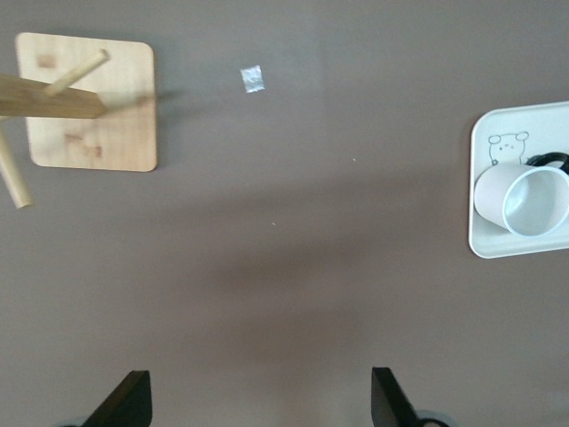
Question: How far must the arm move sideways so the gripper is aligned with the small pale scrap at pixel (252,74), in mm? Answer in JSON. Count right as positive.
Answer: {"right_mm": -35}

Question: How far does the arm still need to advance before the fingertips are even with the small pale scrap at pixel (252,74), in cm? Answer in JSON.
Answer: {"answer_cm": 34.5}

